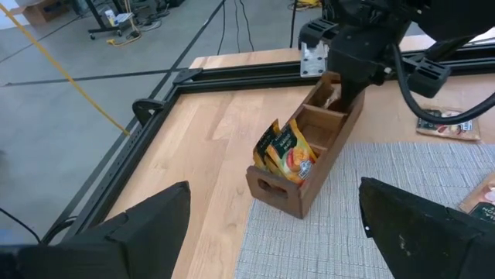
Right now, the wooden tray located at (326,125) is 30.9 cm from the gripper tips.
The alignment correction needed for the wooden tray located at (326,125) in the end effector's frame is 10.9 cm to the right and 5.4 cm down.
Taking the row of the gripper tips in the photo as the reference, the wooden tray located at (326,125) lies above it.
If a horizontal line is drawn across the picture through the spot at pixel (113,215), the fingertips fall above it.
